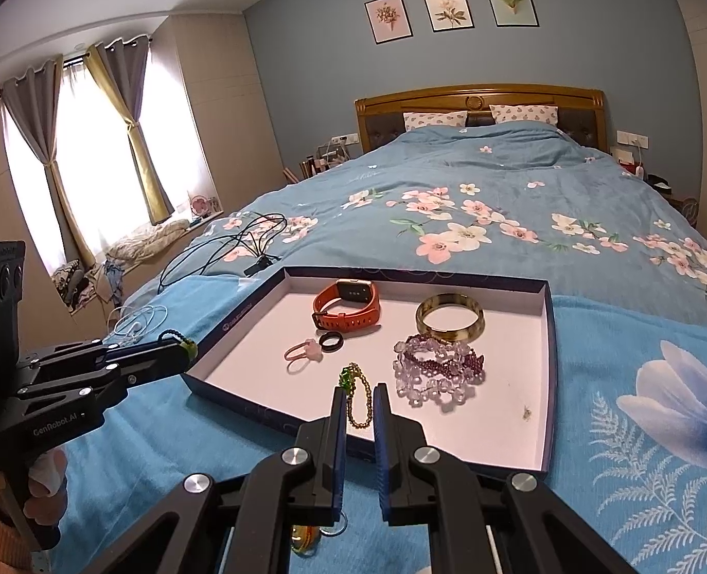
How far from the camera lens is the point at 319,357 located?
274 mm

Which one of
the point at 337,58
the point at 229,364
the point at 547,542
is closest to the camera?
the point at 547,542

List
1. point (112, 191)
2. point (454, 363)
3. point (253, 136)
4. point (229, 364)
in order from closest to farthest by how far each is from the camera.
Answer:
1. point (454, 363)
2. point (229, 364)
3. point (112, 191)
4. point (253, 136)

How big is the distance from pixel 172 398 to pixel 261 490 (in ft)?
0.875

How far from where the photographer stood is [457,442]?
17.4cm

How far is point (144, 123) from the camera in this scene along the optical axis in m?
1.889

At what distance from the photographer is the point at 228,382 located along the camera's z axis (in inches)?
10.59

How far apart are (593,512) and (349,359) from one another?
8.65 inches

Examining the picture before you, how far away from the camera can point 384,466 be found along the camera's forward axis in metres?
0.069

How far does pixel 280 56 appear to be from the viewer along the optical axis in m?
2.241

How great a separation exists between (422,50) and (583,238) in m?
1.983

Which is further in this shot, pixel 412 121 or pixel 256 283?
pixel 412 121

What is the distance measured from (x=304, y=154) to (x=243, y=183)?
629 millimetres

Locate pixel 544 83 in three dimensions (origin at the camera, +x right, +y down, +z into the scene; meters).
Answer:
(1.221, -1.377, 1.470)

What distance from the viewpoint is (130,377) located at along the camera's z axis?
0.450 feet

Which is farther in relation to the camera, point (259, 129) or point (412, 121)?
point (259, 129)

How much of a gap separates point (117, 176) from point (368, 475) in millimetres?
2717

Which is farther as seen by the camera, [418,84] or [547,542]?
[418,84]

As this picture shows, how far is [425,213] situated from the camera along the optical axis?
63.8 centimetres

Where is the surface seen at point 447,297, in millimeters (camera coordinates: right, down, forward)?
(91, 9, 298)

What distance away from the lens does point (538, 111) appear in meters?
1.444

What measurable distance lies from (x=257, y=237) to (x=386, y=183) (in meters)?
0.435

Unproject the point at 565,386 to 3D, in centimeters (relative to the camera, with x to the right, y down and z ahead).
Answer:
(15.5, 6.9, 18.5)
